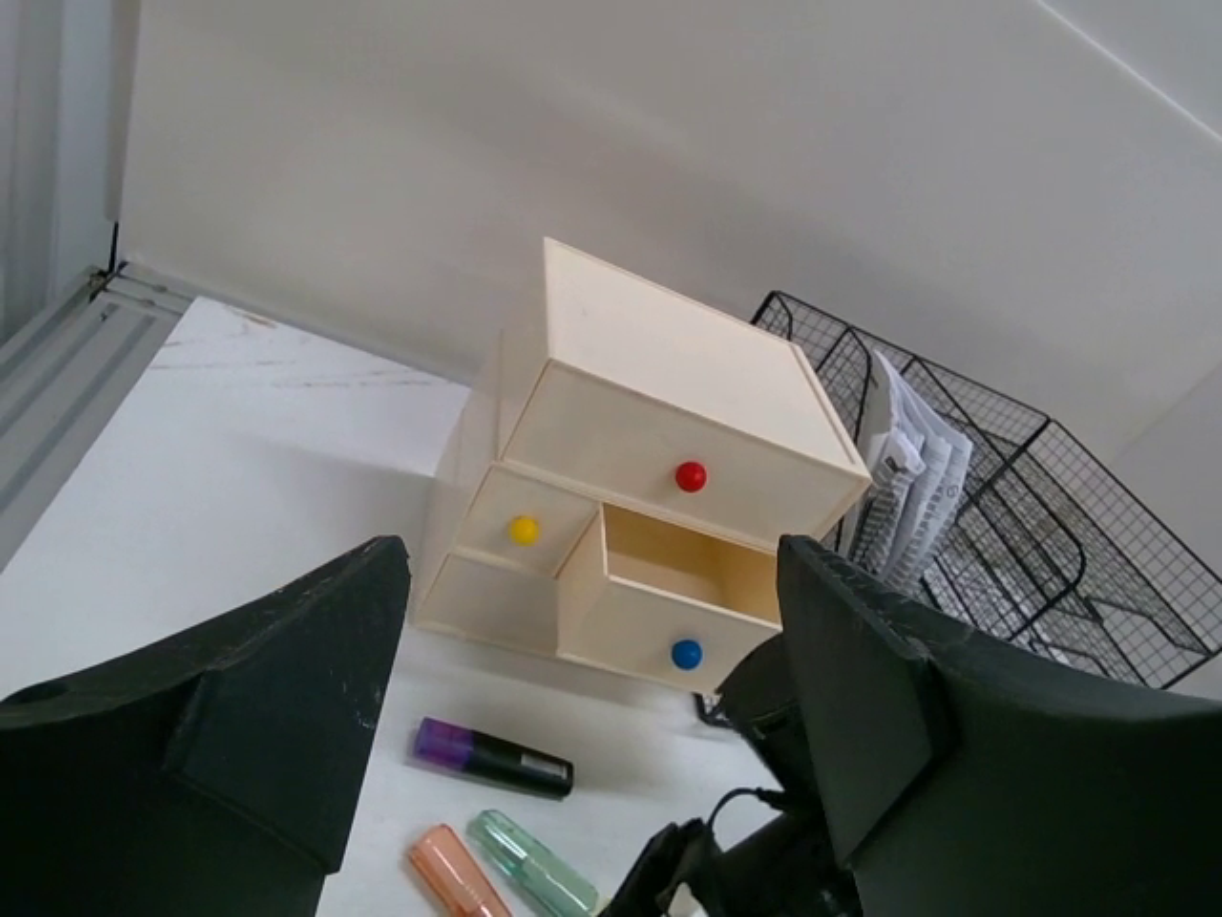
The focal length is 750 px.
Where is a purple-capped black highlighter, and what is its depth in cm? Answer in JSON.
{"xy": [451, 746], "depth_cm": 45.7}
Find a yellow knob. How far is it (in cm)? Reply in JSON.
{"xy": [524, 530], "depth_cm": 47.2}
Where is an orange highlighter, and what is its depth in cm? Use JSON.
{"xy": [440, 854], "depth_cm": 40.8}
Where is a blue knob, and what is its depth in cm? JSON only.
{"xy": [684, 654], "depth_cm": 45.7}
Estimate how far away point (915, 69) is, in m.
0.658
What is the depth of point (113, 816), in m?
0.064
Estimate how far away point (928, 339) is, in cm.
83.7
